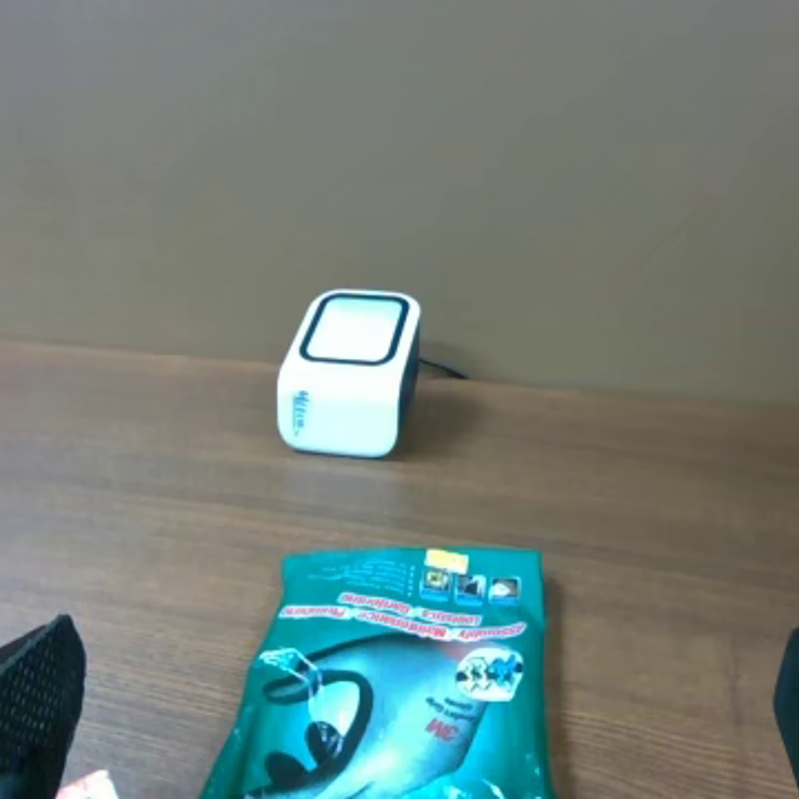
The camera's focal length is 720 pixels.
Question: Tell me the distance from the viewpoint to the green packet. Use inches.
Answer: About 11.8 inches.

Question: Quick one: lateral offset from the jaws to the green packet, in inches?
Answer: 0.6 inches to the left.

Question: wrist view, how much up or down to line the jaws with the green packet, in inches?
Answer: 6.6 inches down.

